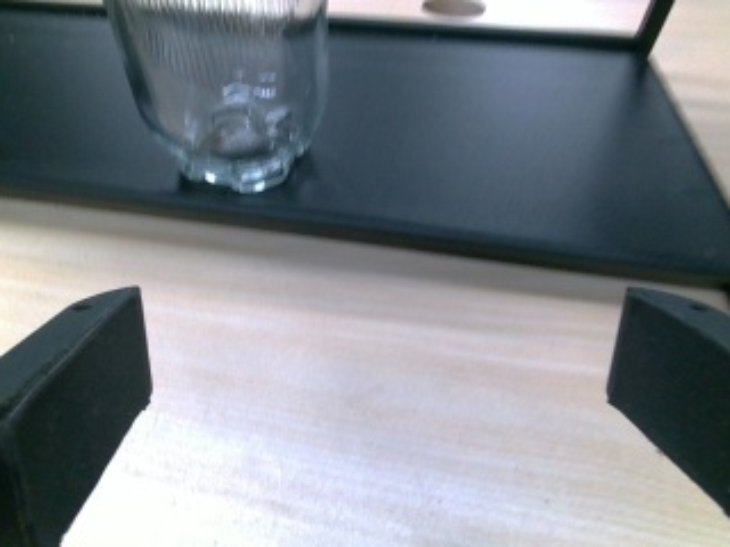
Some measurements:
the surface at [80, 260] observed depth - 0.20 meters
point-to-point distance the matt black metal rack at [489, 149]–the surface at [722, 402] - 0.18 meters
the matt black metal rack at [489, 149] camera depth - 0.24 meters
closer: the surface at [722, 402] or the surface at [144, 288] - the surface at [722, 402]
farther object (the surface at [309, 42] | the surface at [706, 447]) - the surface at [309, 42]
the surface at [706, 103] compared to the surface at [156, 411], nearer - the surface at [156, 411]
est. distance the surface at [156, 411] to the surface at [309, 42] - 0.14 meters
